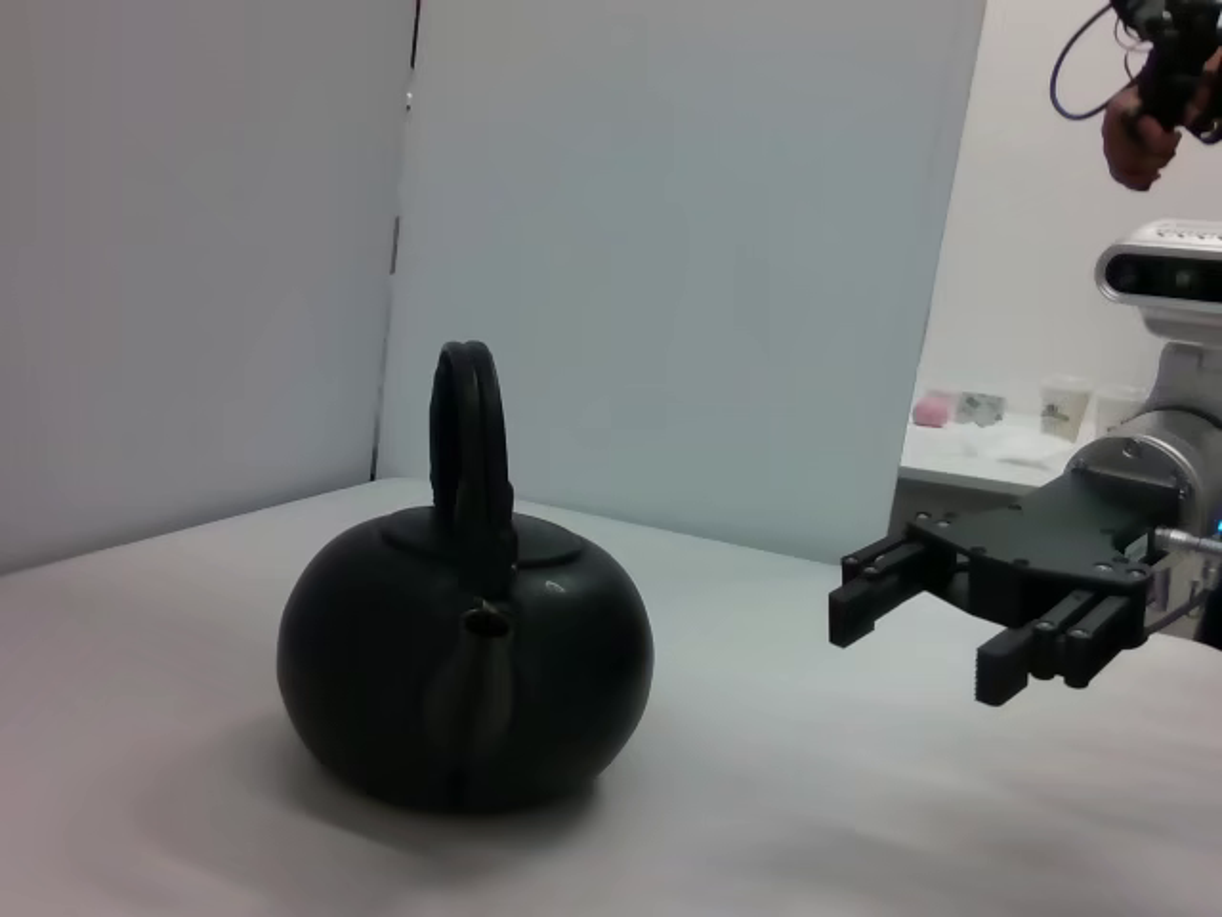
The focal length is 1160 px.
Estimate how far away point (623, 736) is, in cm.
40.0
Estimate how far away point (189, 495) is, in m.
0.717
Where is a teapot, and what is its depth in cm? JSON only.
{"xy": [464, 663], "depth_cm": 35.0}
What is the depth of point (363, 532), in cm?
40.3
